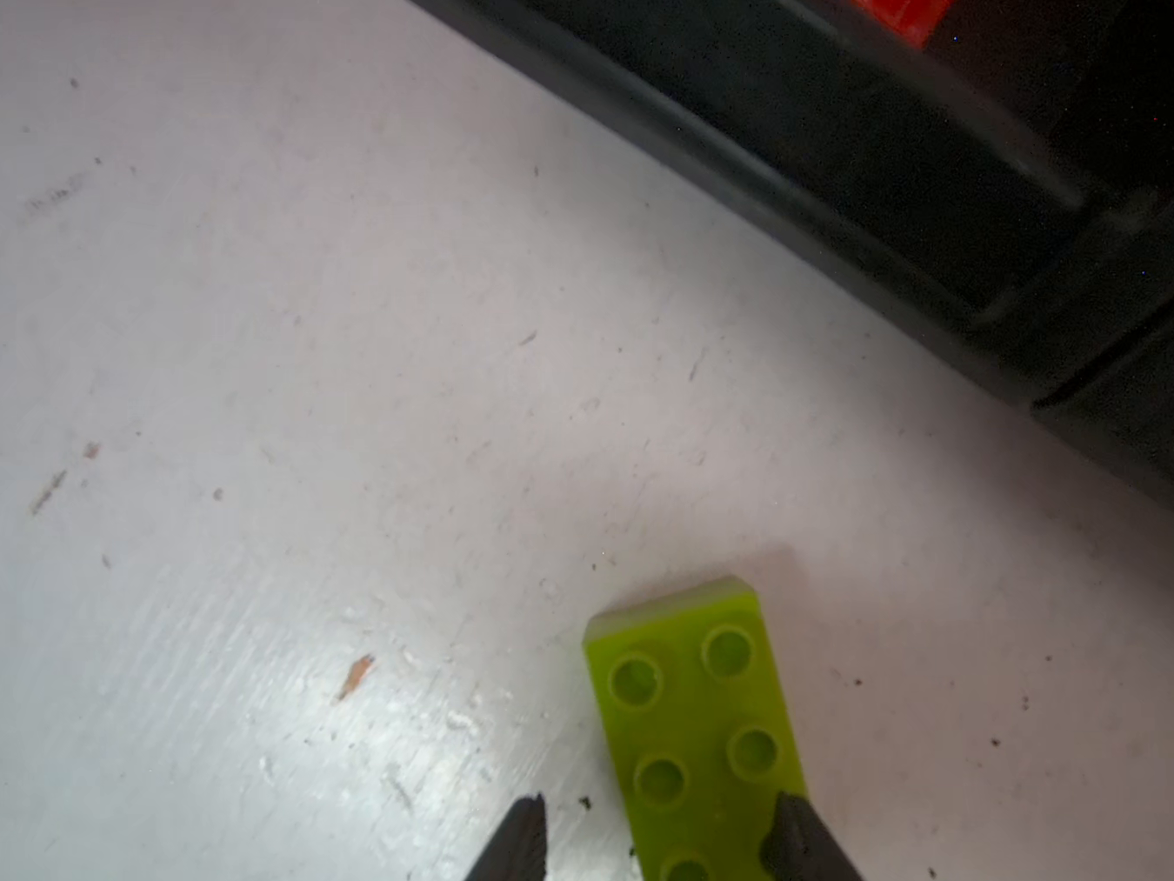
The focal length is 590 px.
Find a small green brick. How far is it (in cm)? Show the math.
Location: (681, 662)
Edges: (628, 817), (802, 773)
Span in the image = √((802 - 628)² + (817 - 773)²) = 179 px
Actual span ≈ 3.0 cm
Depth = focal length × actual span / span in the image = 590 × 3.0 / 179 = 9.9 cm
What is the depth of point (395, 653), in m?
0.12
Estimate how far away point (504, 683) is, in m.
0.12
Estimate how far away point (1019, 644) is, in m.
0.12
